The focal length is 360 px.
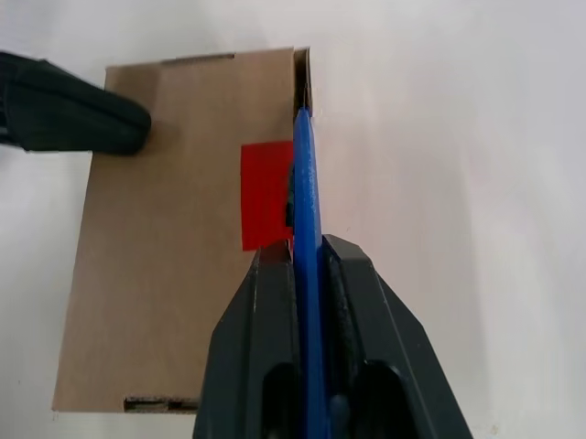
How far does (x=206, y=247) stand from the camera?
136mm

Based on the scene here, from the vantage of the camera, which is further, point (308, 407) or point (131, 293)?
point (131, 293)

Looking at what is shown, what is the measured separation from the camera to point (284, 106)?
0.507 feet

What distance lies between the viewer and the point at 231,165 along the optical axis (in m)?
0.148

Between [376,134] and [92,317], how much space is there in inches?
6.88

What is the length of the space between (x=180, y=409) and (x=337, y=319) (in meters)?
0.082

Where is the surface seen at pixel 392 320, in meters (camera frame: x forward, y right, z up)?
(0.062, 0.019, -0.018)

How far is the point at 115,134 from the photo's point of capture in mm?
145

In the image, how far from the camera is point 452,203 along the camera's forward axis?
0.198 metres

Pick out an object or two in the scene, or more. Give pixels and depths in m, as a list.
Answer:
- blue cutter [306, 247]: 0.078 m

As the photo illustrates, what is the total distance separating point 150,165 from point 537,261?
197 mm

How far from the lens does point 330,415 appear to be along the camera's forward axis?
6.2cm

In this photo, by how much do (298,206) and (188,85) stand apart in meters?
0.108

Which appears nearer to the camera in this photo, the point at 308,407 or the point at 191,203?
the point at 308,407

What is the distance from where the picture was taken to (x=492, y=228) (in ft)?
0.629

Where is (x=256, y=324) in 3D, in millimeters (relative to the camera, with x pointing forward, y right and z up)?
(61, -5, -18)

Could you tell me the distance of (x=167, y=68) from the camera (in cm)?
16.9
